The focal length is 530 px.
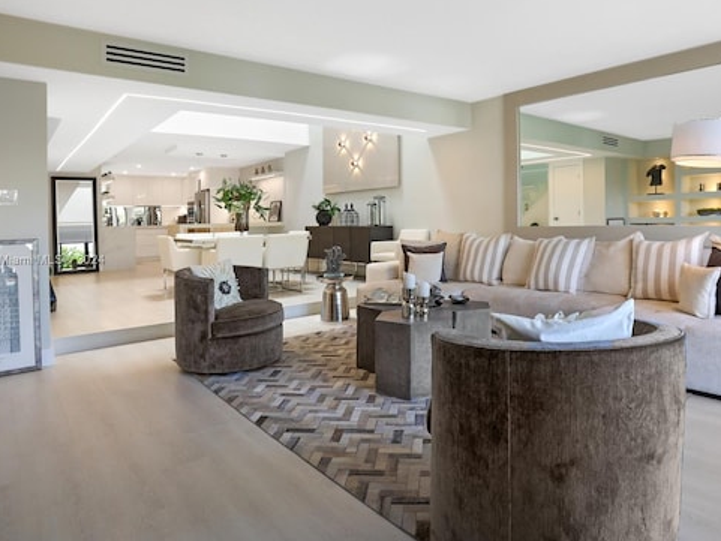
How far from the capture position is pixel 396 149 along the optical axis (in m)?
8.39

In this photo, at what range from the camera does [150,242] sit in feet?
44.4

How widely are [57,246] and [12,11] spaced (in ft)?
28.6

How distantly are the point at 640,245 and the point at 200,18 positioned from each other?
3.97 metres

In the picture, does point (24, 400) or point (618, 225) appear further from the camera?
point (618, 225)

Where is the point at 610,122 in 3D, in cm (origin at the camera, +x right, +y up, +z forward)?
(258, 153, 532)

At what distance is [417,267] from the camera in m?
5.70

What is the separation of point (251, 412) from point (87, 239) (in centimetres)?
1004

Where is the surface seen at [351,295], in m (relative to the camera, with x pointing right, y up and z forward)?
(-0.11, -0.35, 7.51)

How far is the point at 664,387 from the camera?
1481 millimetres

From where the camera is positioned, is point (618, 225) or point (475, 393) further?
point (618, 225)

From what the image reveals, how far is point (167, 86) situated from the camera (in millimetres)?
4649

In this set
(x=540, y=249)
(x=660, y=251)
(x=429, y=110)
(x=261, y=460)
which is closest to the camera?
(x=261, y=460)

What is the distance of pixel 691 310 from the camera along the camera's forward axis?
3.55 m

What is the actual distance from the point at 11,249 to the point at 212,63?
2.23 m

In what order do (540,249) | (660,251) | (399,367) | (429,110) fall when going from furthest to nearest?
(429,110) → (540,249) → (660,251) → (399,367)

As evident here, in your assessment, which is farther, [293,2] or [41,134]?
[41,134]

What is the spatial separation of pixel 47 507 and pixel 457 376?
1.77 meters

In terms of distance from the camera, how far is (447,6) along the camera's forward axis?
369cm

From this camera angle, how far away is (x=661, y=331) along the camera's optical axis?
159 centimetres

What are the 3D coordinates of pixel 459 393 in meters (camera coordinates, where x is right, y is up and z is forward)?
(0.30, -0.37, 1.60)

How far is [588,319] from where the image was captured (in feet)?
5.40

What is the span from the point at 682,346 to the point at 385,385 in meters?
2.12
